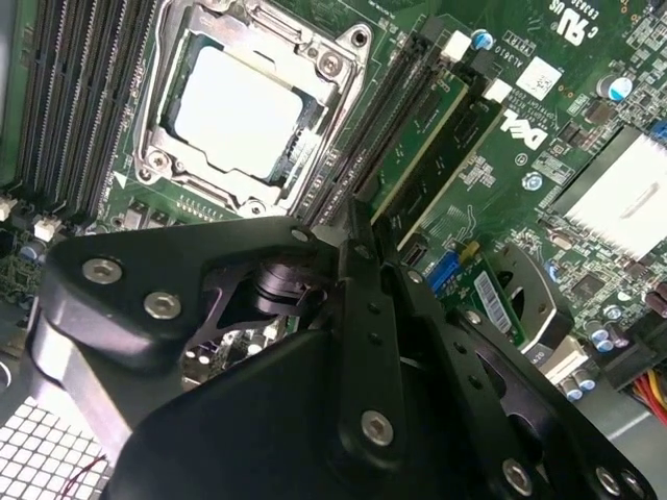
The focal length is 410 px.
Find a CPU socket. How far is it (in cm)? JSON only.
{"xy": [251, 94], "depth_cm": 15.8}
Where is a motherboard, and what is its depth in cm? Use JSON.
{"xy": [327, 104], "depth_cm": 16.1}
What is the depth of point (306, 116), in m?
0.163
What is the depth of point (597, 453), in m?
0.084
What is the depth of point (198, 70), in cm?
15.5
